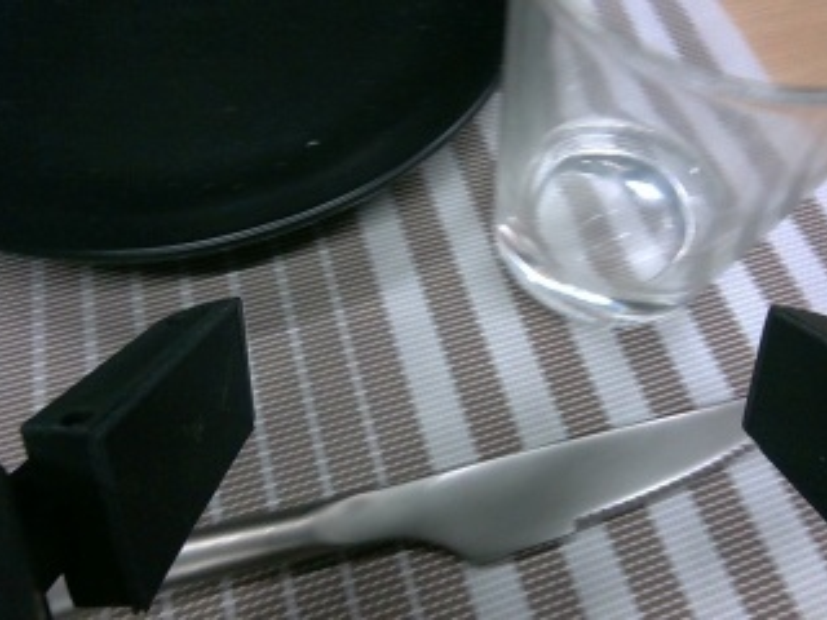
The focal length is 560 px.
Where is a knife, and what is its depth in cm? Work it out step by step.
Position in the image: (469, 497)
Edge pixels: (449, 471), (471, 559)
Span in the image = sqrt((471 - 449)**2 + (559 - 471)**2) = 91 px
Physical span ~ 1.9 cm
Distance from the camera = focal length * physical span / span in the image = 560 * 1.9 / 91 = 11.7 cm
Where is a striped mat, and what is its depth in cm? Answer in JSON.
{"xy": [339, 311], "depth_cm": 15.0}
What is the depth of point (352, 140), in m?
0.157
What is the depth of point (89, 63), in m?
0.176
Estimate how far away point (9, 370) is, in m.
0.141
